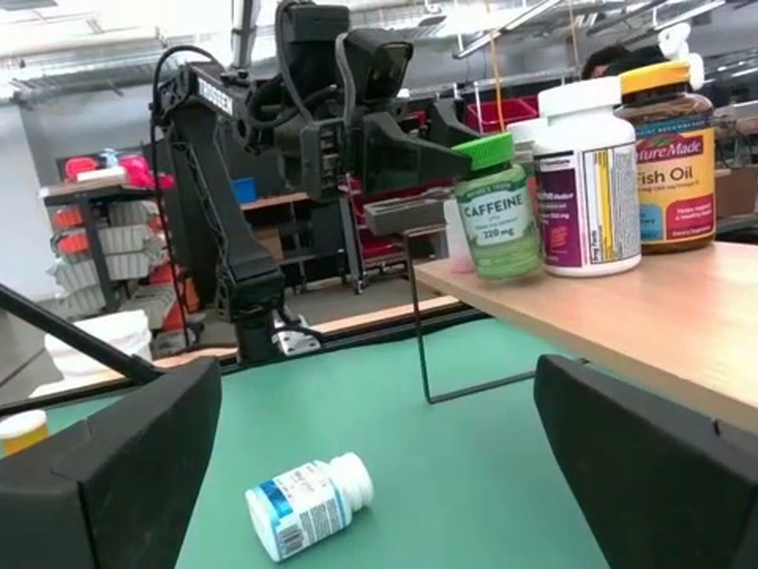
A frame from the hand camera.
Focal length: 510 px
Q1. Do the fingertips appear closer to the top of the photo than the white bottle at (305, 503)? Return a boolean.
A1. true

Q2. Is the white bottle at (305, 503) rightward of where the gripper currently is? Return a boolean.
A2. false

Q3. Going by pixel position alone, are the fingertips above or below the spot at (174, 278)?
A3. below

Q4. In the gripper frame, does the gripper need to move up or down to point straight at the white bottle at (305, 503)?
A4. down

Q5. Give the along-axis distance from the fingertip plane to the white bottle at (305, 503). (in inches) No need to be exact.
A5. around 7 inches

